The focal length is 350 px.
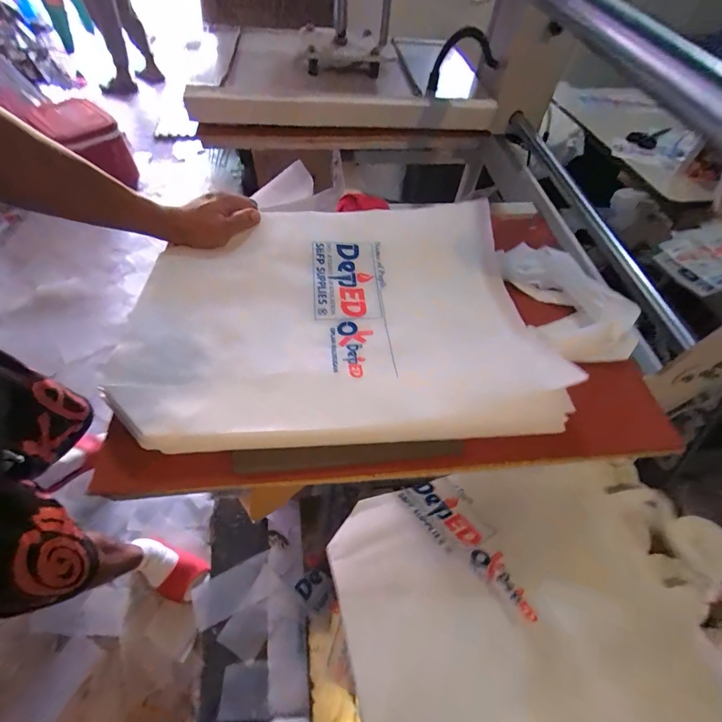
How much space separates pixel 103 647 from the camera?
37.95 inches

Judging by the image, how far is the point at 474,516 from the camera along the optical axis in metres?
0.502

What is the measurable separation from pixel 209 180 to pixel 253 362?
2286 millimetres

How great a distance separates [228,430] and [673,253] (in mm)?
866

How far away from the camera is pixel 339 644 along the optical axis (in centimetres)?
61.6

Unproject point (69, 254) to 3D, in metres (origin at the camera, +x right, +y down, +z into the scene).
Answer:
(-1.418, -0.519, 1.707)

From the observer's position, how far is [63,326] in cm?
148.9

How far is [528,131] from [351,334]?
768 mm

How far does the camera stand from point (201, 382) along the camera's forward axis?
0.360 m

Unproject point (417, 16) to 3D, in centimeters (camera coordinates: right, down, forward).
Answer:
(11.9, -72.1, 73.6)

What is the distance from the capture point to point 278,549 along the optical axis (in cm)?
103.9

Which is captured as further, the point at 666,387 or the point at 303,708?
the point at 303,708

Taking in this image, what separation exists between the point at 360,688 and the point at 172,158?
2.705 meters

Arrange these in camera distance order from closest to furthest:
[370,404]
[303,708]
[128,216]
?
[370,404] → [128,216] → [303,708]

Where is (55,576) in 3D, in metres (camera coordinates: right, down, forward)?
(-0.511, 0.361, 0.588)

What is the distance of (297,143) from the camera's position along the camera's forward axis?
0.731 meters

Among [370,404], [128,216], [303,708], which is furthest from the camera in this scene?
[303,708]

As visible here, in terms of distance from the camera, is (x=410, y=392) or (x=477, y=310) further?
(x=477, y=310)

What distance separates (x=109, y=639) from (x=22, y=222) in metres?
1.885

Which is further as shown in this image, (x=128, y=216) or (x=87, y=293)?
(x=87, y=293)

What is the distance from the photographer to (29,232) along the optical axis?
5.594 ft

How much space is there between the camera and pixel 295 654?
35.83 inches

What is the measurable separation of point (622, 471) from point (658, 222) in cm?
51.9
